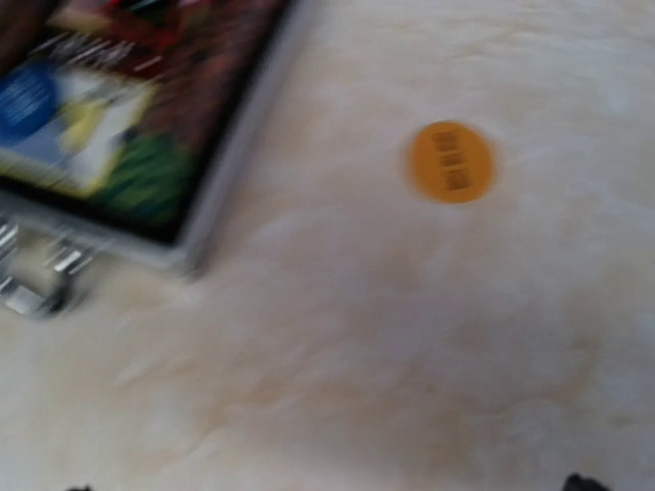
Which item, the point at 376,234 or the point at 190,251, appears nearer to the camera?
the point at 190,251

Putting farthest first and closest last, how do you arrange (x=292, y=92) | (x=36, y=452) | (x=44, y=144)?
(x=292, y=92) → (x=44, y=144) → (x=36, y=452)

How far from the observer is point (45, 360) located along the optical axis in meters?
0.238

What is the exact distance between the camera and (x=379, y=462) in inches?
8.82

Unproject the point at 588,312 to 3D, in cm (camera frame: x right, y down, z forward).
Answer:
(13.6, 3.4, 24.7)

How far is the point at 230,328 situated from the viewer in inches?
9.63

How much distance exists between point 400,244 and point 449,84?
0.106m

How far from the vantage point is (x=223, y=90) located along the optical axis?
0.811ft

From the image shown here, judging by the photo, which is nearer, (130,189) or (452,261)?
(130,189)

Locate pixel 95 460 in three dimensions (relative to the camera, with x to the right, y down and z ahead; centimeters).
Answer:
(-10.6, 10.1, 22.3)

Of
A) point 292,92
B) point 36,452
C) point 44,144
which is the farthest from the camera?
point 292,92

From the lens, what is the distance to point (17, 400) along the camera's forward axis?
0.231 meters

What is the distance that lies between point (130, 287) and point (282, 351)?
0.083m

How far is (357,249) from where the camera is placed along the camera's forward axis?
258mm

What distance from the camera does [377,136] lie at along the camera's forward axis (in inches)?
11.05

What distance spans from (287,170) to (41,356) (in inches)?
6.22

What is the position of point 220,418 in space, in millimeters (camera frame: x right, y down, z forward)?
(-47, 79, 230)

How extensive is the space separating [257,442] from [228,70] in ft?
0.585

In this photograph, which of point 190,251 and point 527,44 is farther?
point 527,44

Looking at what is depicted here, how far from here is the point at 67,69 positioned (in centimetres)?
26.7

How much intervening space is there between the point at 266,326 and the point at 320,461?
6.7 centimetres

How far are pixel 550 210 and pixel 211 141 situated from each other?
17.9 centimetres

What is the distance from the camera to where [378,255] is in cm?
25.8
